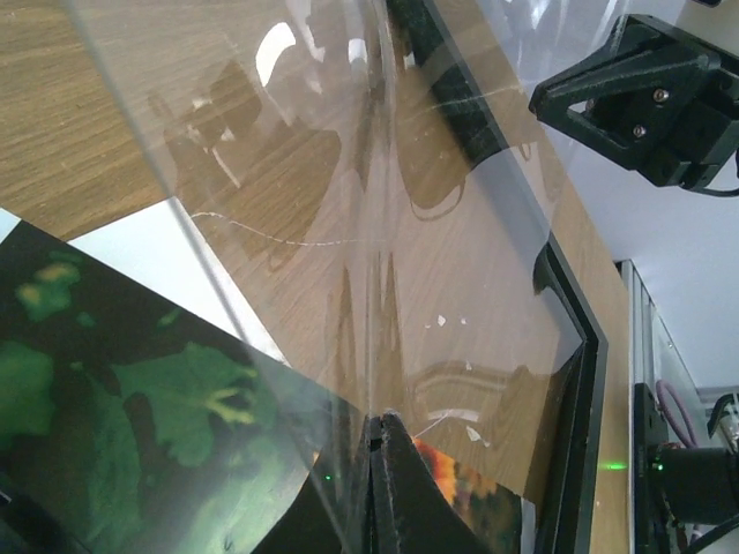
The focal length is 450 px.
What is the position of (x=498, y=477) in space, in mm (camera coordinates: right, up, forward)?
(71, -106, 244)

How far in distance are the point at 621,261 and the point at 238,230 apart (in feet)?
1.995

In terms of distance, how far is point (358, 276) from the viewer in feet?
0.685

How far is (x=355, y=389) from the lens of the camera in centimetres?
18.8

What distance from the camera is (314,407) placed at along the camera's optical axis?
0.169m

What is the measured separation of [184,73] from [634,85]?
0.220m

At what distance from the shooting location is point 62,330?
117 mm

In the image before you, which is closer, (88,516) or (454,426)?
(88,516)

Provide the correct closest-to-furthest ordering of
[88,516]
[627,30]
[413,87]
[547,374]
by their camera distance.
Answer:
[88,516] → [627,30] → [413,87] → [547,374]

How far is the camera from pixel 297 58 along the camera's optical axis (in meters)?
0.221

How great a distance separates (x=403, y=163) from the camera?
0.869 feet

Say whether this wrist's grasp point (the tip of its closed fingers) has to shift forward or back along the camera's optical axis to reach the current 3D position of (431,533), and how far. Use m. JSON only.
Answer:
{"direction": "back", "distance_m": 0.042}

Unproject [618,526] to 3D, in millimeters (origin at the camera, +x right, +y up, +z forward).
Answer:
(194, -190, 348)

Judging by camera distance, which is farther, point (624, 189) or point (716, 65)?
point (624, 189)

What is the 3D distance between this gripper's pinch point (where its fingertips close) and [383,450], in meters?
0.021

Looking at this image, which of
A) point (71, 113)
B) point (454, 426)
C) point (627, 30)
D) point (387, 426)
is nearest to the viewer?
point (387, 426)

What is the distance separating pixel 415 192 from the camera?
265 millimetres

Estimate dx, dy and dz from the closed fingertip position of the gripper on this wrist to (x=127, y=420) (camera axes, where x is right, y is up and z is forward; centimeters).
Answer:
(-6.6, -0.4, 2.7)

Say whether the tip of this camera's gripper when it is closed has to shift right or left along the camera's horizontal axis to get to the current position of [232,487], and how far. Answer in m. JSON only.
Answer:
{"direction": "left", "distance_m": 0.042}

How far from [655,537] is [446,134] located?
0.372 meters

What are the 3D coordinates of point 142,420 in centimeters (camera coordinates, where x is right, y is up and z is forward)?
(-6.2, -3.9, 12.5)

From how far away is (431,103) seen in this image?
31.2cm

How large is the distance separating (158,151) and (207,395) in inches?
3.25

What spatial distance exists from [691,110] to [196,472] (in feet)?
0.961

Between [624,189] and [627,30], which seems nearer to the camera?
[627,30]

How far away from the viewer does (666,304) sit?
0.640 m

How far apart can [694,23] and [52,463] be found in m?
0.368
